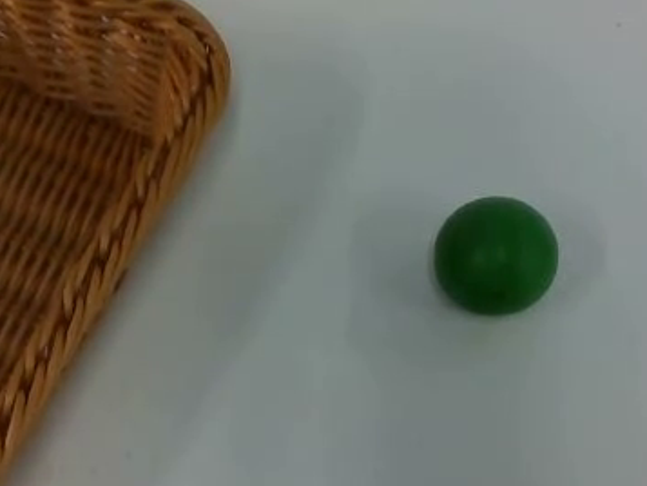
(1) Is it more than 200 millimeters from the camera to the spot at (x=29, y=109)? Reply YES or NO.
Solution: YES.
(2) Estimate how far the spot at (x=129, y=260) lies from the spot at (x=13, y=291) in the physical scene. Use mm.
Solution: 60 millimeters.
(3) What's the distance from my viewpoint to the spot at (x=365, y=457)? Use mm.
Solution: 386 millimeters.
(4) The spot at (x=129, y=260) is how far from the camera? Use mm.
Solution: 375 millimeters.
(5) Find the real distance, not the image one, between the spot at (x=461, y=336) and the spot at (x=265, y=419). Use mm.
Solution: 79 millimeters.
(6) I need to know: is the spot at (x=13, y=291) over 600 millimeters from the camera? Reply YES or NO.
Solution: NO.
(7) What's the depth to the spot at (x=265, y=419)? Use mm.
Solution: 393 millimeters.
(8) Give me the range from the camera to the spot at (x=461, y=336). Use mm.
Solution: 407 millimeters.
